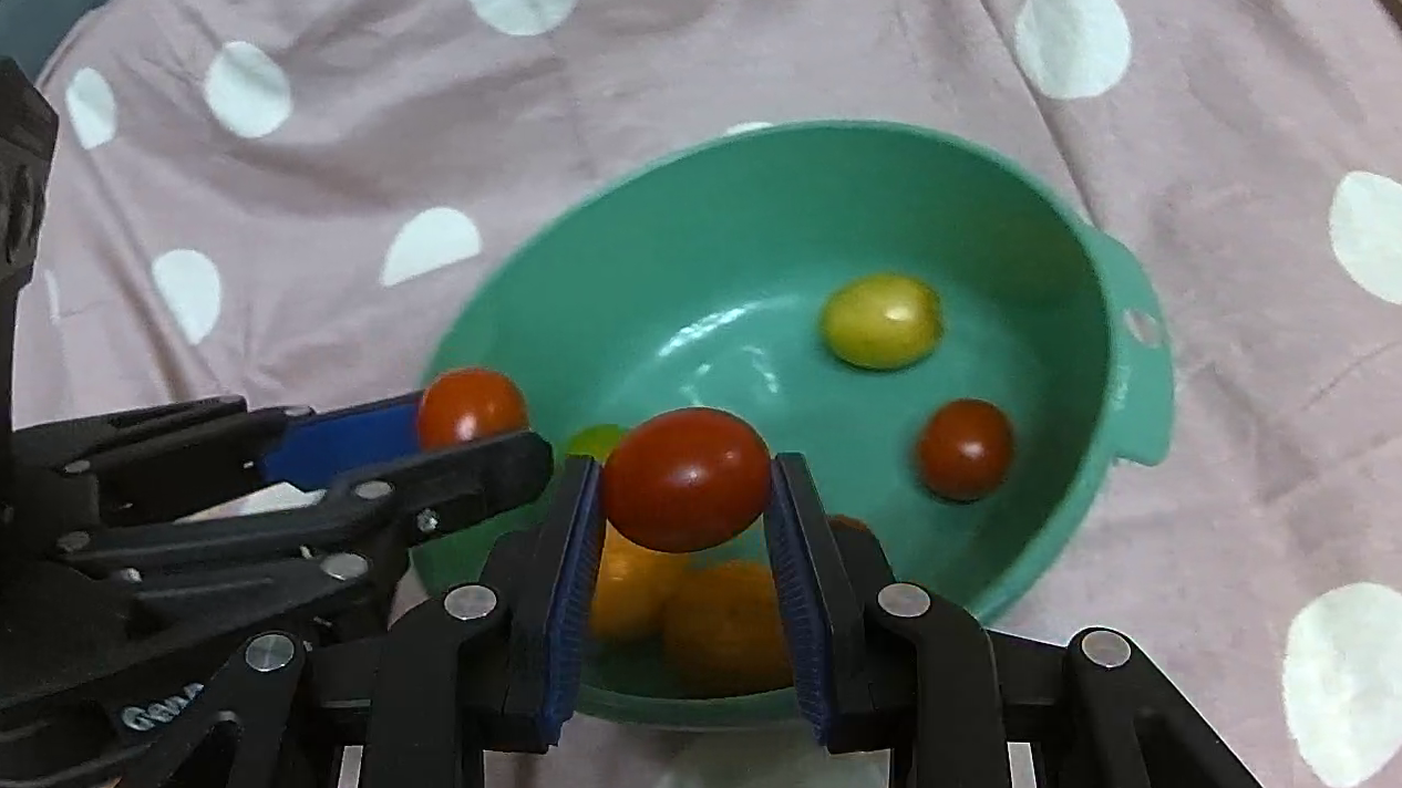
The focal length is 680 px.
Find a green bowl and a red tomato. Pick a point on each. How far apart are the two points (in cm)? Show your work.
Green bowl: pixel (686, 284), depth ≈ 27.5 cm
Red tomato: pixel (686, 479), depth ≈ 11.1 cm
Difference across the image ≈ 3.5 cm
Depth difference = 27.5 − 11.1 = 16.4 cm
Total distance = √(difference across the image² + depth difference²) = √(3.5² + 16.4²) = 16.8 cm
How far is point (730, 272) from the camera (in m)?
0.275
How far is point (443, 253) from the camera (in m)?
0.413
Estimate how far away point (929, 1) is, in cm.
35.3
